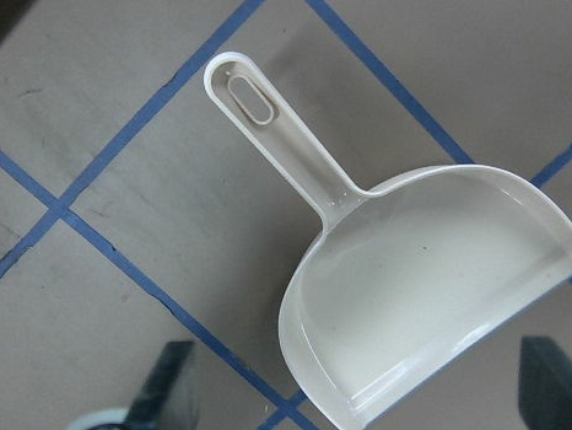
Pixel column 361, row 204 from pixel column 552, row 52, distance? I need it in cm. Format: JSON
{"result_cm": 17.4}
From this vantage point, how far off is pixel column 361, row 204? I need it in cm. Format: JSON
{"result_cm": 41.7}
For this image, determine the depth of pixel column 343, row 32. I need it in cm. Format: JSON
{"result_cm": 40.1}
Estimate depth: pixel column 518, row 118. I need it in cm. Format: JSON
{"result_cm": 40.9}
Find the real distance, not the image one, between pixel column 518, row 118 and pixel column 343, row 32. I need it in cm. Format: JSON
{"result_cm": 14.2}
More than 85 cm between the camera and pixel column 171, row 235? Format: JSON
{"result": false}
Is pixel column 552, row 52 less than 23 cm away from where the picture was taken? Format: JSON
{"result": false}
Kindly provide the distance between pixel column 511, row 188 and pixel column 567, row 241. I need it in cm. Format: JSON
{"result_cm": 6.4}
